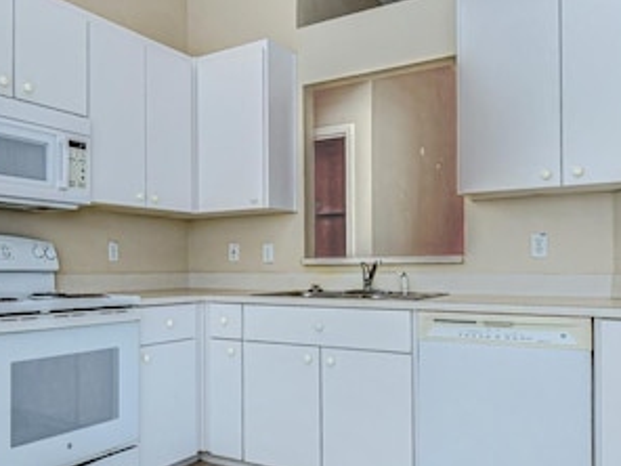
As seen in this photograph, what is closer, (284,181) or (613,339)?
(613,339)

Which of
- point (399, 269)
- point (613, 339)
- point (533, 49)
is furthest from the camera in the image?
point (399, 269)

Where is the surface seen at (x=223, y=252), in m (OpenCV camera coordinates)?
(-0.56, 0.13, 3.80)

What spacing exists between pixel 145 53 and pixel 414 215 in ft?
5.33

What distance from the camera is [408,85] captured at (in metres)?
3.32

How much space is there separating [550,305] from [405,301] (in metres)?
0.55

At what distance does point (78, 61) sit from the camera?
274cm

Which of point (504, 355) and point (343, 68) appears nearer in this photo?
point (504, 355)

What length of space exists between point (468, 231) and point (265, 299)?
3.40 ft

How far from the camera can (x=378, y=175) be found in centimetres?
341

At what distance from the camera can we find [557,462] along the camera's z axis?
229cm

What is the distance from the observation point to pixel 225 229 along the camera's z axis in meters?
3.79

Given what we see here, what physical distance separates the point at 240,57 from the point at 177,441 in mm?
2036

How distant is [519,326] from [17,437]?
187cm

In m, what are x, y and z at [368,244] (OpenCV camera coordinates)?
(0.30, 0.06, 3.37)

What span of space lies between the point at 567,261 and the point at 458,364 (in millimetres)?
789

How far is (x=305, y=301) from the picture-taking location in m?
2.80

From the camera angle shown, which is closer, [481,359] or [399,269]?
[481,359]

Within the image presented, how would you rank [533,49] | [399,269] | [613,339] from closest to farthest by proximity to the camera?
[613,339]
[533,49]
[399,269]

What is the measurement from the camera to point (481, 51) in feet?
9.20

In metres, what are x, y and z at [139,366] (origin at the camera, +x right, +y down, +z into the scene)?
(-0.76, 0.59, 2.65)

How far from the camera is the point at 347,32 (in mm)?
3441

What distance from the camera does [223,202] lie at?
3.39 m
